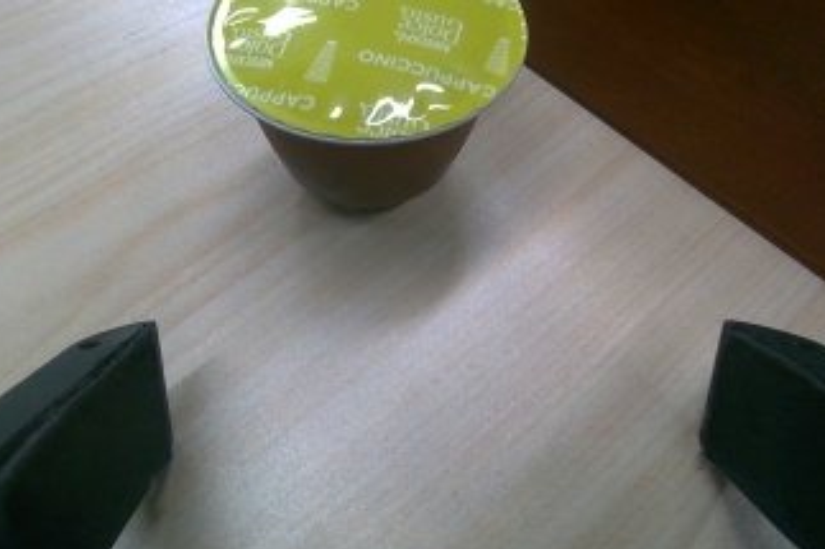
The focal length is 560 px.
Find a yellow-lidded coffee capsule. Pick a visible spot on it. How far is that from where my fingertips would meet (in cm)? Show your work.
Where the fingertips would meet: pixel (425, 343), depth ≈ 11.4 cm
Yellow-lidded coffee capsule: pixel (346, 70), depth ≈ 8.7 cm
Forward = object depth − fingertip depth = 8.7 − 11.4 = -2.7 cm
Right of the fingertips ≈ -1.5 cm
Down from the fingertips ≈ -4.5 cm
Total distance = √(forward² + right² + down²) = √((-2.7)² + (-1.5)² + (-4.5)²) = 5.5 cm
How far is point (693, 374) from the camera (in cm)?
10.5
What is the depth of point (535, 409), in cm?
10.2
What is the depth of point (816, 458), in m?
0.068
